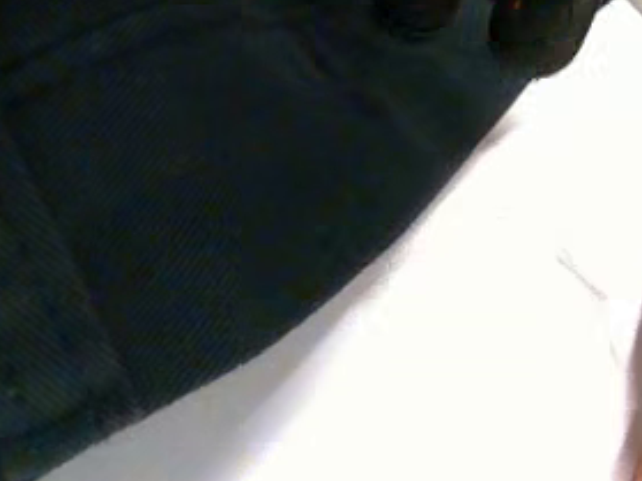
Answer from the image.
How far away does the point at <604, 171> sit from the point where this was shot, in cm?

30 centimetres

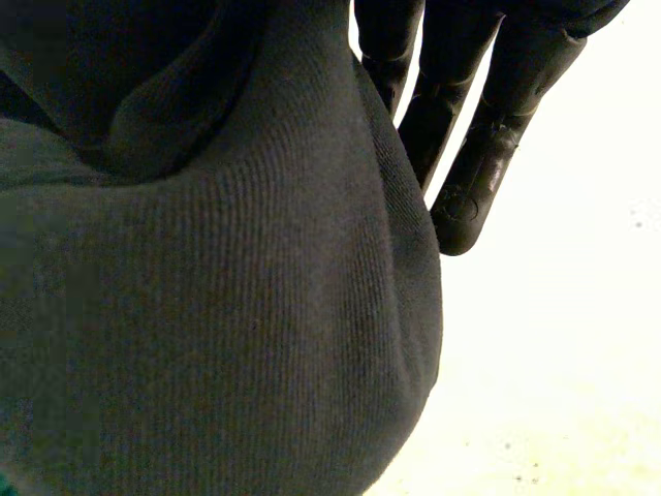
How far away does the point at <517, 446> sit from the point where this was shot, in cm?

50 centimetres

